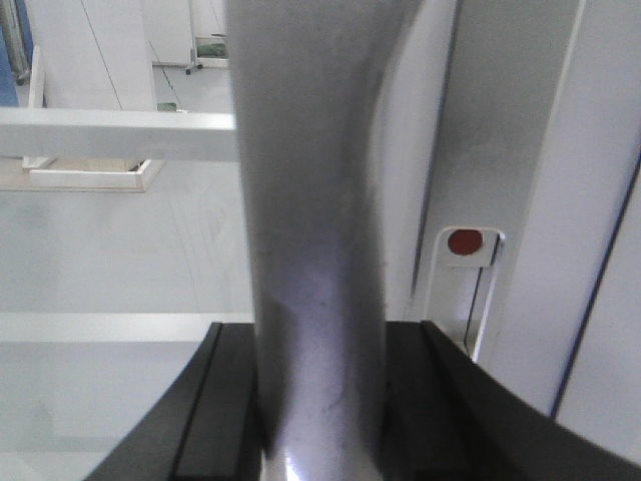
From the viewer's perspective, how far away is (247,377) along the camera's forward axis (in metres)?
0.09

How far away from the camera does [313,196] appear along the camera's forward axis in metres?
0.07

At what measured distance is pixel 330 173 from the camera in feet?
0.23

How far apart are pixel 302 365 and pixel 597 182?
17.6cm

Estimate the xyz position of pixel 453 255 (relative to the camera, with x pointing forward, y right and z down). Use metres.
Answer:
(0.213, 0.055, 0.013)

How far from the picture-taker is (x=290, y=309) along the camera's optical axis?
7.8 cm

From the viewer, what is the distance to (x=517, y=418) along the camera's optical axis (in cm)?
7.2

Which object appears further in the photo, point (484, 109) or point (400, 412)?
point (484, 109)

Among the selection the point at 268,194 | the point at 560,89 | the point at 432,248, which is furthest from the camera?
the point at 432,248

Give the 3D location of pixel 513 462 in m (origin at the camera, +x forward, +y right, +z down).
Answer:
(0.062, 0.023, 0.029)

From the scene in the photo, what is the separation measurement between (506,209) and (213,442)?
0.16m

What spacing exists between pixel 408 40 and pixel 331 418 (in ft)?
0.48

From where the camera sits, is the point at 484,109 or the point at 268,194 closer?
the point at 268,194

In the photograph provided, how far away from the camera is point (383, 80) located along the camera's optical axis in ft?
0.21

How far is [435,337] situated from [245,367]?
0.04 m

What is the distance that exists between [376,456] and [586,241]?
0.17 m

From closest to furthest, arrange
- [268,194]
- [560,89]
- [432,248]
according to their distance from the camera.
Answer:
[268,194]
[560,89]
[432,248]

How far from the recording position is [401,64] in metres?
0.19

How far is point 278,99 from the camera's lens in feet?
0.21

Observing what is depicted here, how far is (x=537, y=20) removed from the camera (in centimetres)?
17.6

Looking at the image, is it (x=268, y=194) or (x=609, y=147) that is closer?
(x=268, y=194)

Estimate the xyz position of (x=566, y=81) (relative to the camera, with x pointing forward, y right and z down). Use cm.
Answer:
(18.7, 9.0, -5.3)

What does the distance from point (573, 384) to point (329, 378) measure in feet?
0.62
